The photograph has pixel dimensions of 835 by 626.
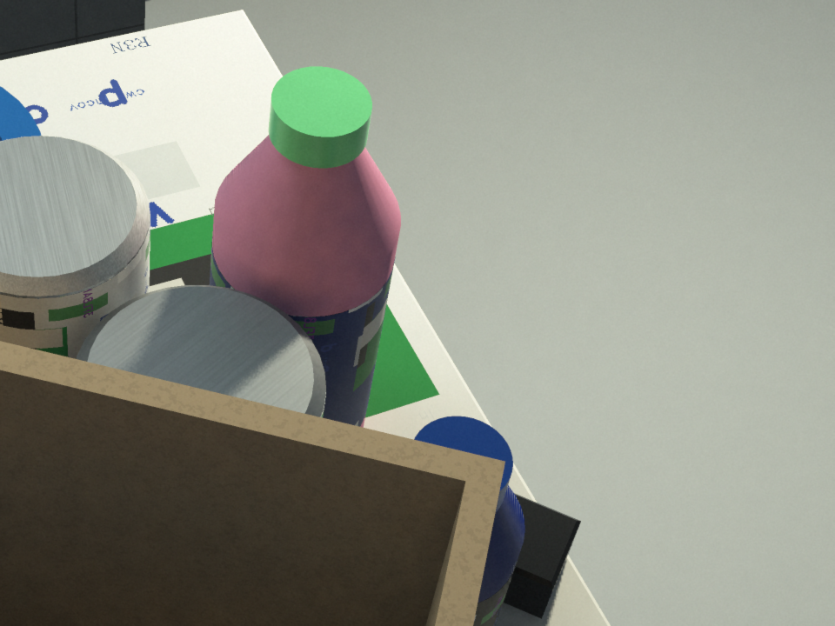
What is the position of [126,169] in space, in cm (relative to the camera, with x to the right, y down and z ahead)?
(-9.1, -4.5, 52.6)

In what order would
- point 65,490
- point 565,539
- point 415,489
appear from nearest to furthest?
1. point 415,489
2. point 65,490
3. point 565,539

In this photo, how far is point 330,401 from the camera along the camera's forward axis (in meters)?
0.570

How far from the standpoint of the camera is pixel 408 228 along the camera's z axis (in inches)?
65.29

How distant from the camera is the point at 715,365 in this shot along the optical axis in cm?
159.9

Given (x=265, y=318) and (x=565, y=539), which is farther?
(x=565, y=539)

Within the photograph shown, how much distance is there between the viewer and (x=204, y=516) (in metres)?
0.443

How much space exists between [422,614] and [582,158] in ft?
4.357

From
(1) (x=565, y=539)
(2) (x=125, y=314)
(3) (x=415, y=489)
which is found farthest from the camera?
(1) (x=565, y=539)

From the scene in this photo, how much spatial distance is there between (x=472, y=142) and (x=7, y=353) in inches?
53.35

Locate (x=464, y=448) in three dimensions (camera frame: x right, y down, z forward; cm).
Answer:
(1.4, 3.9, 49.0)

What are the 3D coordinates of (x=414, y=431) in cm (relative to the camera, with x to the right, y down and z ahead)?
(-0.1, 4.4, 62.6)

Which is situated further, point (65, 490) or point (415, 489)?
point (65, 490)

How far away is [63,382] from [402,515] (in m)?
0.090

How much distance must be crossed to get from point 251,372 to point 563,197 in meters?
1.241

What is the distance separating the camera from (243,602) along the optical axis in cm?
47.2

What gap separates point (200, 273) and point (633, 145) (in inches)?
46.04

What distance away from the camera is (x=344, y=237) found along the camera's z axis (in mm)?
515

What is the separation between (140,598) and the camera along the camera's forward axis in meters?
0.482

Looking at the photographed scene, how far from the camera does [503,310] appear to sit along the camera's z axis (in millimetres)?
1607

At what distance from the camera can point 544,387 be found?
5.101 ft

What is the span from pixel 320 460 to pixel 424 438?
0.081 meters

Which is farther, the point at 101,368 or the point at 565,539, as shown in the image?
the point at 565,539
